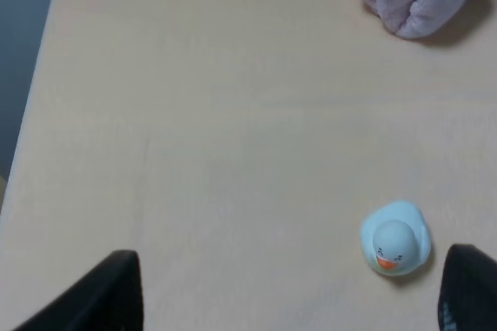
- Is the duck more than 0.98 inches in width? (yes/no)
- yes
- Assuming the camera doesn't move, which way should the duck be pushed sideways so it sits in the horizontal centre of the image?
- left
